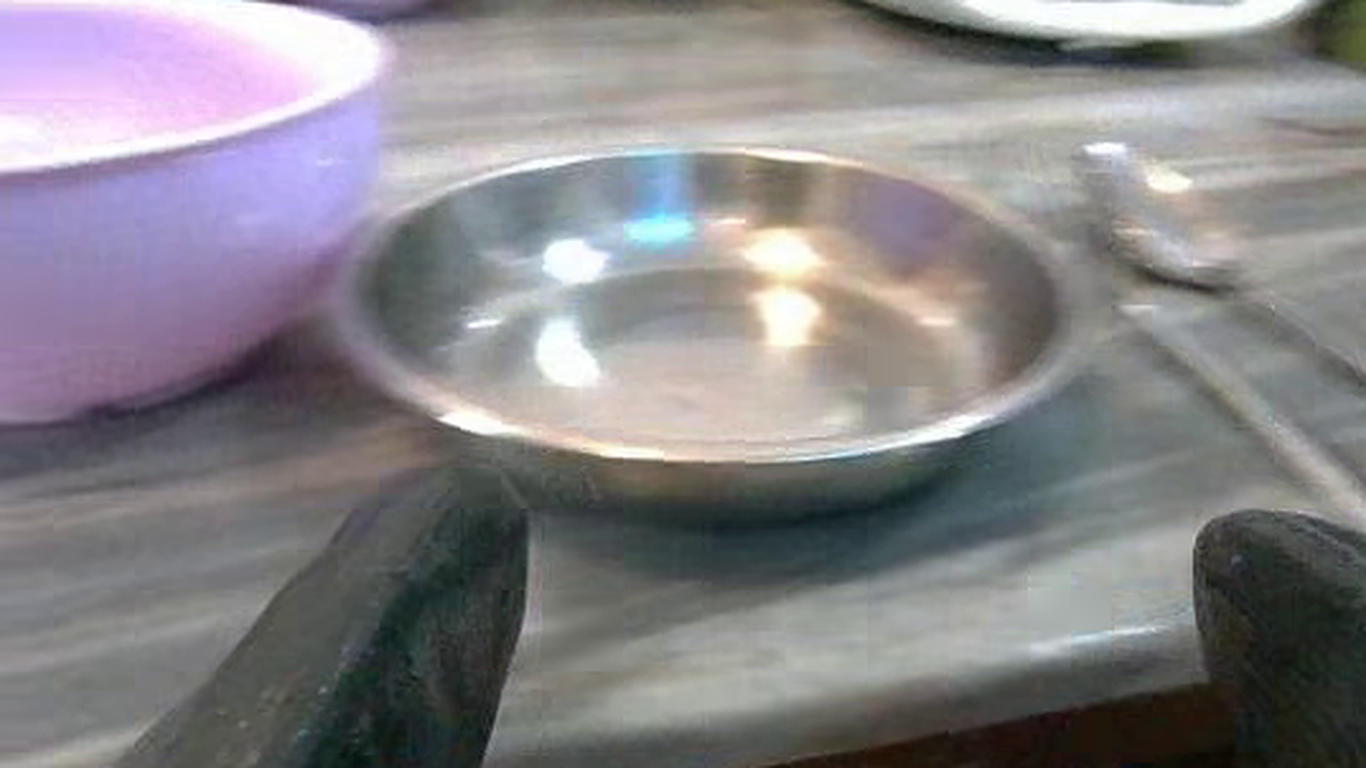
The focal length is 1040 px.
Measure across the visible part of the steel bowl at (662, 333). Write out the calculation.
True size: about 14.7 cm
Edges: (342, 333), (1092, 333)
Size in pixels = 1092 - 342 = 750 px
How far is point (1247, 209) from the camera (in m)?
0.355
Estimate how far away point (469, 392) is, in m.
0.206
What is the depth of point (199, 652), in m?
0.163
